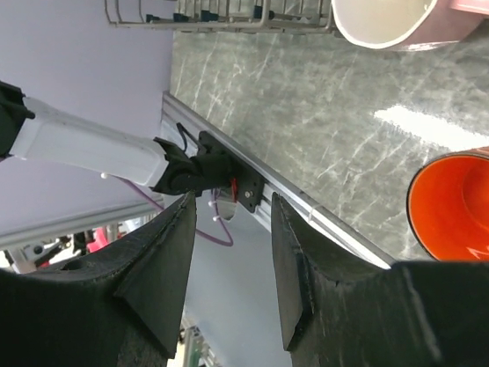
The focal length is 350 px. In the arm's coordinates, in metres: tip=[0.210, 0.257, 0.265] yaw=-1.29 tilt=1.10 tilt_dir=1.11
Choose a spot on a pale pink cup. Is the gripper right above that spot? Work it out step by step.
Pale pink cup: pixel (400, 0)
Going straight down, the gripper lands at: (435, 155)
Gap right in the picture ~ -0.044 m
Gap up in the picture ~ 0.110 m
Picture right, in the arm's axes = (cos(yaw), sin(yaw)) = (cos(-1.29), sin(-1.29)) = (0.277, -0.961)
Picture up, in the arm's axes = (-sin(yaw), cos(yaw)) = (0.961, 0.277)
Move = gap right * picture right + gap up * picture up = -0.044 * (0.277, -0.961) + 0.110 * (0.961, 0.277) = (0.094, 0.073) m
Target = tip + move = (0.210, 0.257) + (0.094, 0.073) = (0.304, 0.330) m
Length of the move = sqrt(0.094**2 + 0.073**2) = 0.119 m
Lined up (within 0.02 m)? 0.119 >= 0.02, so no
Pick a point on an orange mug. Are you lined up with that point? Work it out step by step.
Orange mug: pixel (463, 196)
Going straight down, the gripper lands at: (435, 155)
Gap right in the picture ~ -0.011 m (as if seen from straight overhead; perspective puts the point's pixel right of the landing spot)
Gap up in the picture ~ -0.048 m
Picture right, in the arm's axes = (cos(yaw), sin(yaw)) = (cos(-1.29), sin(-1.29)) = (0.277, -0.961)
Picture up, in the arm's axes = (-sin(yaw), cos(yaw)) = (0.961, 0.277)
Move = gap right * picture right + gap up * picture up = -0.011 * (0.277, -0.961) + (-0.048) * (0.961, 0.277) = (-0.049, -0.003) m
Target = tip + move = (0.210, 0.257) + (-0.049, -0.003) = (0.161, 0.254) m
Length of the move = sqrt((-0.049)**2 + (-0.003)**2) = 0.049 m
Lined up (within 0.02 m)? 0.049 >= 0.02, so no
